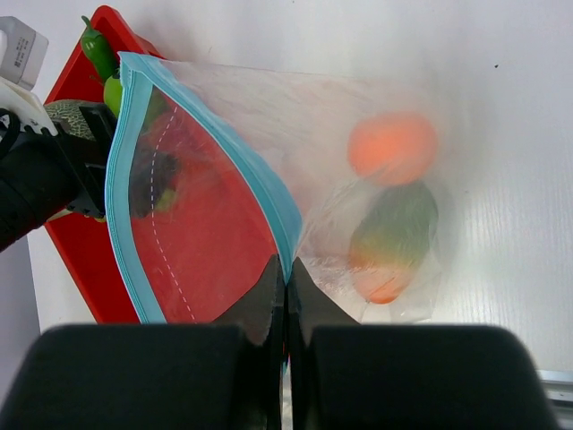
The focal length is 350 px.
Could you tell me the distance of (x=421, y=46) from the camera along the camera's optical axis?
0.341m

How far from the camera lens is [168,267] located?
0.609ft

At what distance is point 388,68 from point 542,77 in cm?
13.4

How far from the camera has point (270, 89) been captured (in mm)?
405

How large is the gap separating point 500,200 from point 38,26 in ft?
2.456

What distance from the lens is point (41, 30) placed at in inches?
23.16

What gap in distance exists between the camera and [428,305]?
1.153 ft

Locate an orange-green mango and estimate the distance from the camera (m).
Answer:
(394, 233), 0.341 m

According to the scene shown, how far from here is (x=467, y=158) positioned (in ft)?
1.085

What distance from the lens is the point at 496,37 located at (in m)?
0.314

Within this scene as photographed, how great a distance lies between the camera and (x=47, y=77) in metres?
0.592

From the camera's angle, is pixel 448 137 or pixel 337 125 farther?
pixel 337 125

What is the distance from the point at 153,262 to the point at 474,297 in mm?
297

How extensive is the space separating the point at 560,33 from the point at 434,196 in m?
0.168

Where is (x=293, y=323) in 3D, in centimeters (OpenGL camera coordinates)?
(0.1, -2.5, -8.3)

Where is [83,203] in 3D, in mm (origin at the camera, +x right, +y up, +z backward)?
(-178, 13, -299)

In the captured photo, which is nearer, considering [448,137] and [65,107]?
[448,137]
